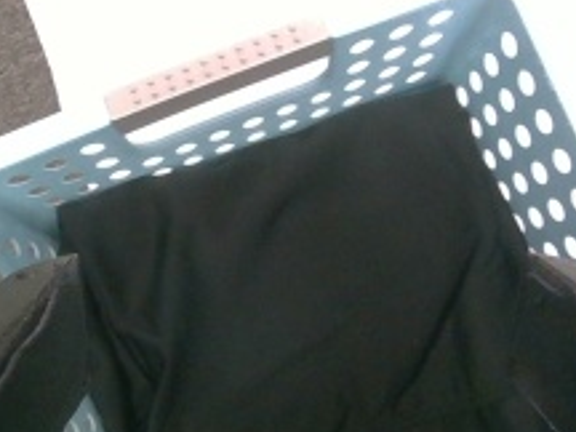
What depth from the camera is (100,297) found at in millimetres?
228

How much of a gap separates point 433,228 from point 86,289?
145mm

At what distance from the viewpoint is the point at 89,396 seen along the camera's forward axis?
0.227 metres

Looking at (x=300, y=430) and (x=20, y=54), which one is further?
(x=20, y=54)

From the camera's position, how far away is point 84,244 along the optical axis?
23.0 centimetres

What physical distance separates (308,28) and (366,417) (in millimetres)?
152

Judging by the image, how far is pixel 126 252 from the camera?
232 mm

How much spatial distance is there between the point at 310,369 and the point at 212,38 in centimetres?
16.3

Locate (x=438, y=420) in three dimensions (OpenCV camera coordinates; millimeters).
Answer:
(61, 83, 236)

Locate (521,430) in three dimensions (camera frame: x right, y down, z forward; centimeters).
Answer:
(9.2, 8.5, 23.1)

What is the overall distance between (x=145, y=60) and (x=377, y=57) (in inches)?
4.70

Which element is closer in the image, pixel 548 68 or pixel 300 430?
pixel 548 68

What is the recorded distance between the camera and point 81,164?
212 mm

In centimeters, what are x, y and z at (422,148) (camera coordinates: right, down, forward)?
(5.7, -2.8, 25.4)

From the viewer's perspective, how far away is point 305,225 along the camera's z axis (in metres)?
0.245

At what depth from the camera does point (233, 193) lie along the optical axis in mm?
243

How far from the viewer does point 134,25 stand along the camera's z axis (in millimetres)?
285

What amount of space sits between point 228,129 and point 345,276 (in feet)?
0.254

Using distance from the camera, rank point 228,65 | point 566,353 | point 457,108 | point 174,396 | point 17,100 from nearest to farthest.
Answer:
point 566,353, point 228,65, point 174,396, point 457,108, point 17,100

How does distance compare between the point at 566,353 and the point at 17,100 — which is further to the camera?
the point at 17,100

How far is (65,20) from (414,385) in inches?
9.33

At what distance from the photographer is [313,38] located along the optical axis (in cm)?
19.7

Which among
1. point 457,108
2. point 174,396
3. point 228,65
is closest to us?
point 228,65
